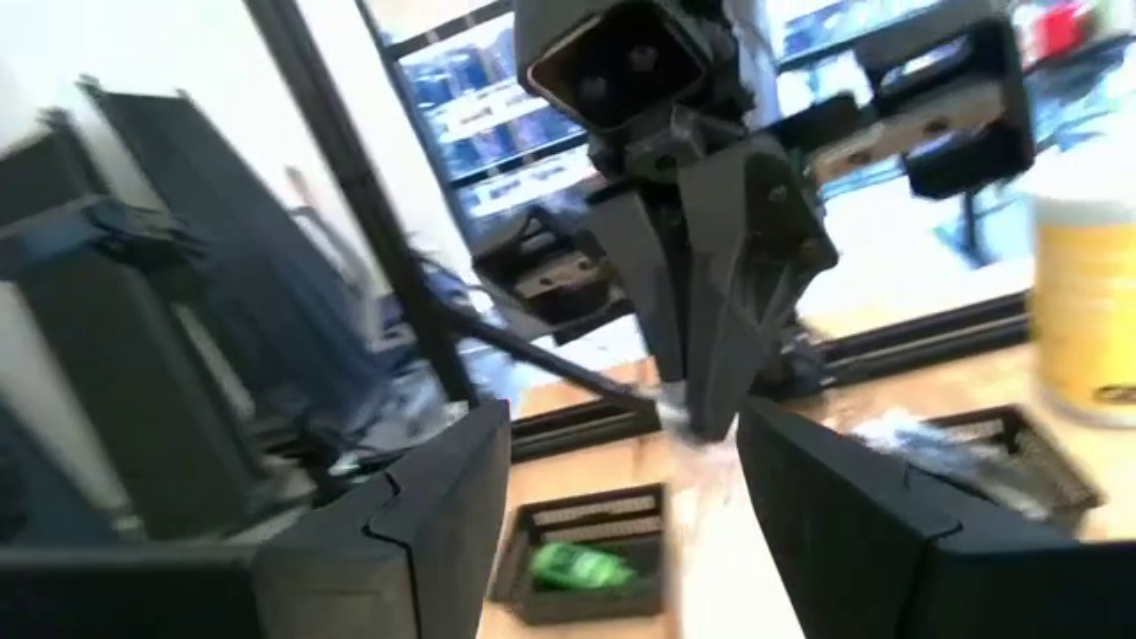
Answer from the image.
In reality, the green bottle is 36 mm wide.
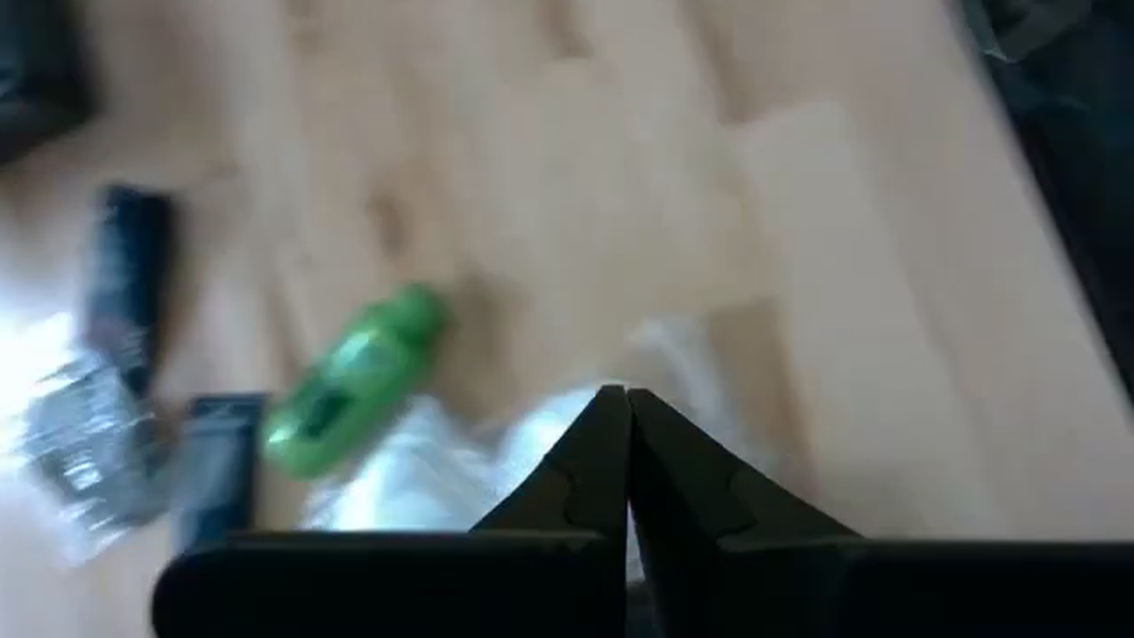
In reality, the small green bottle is 36 mm wide.
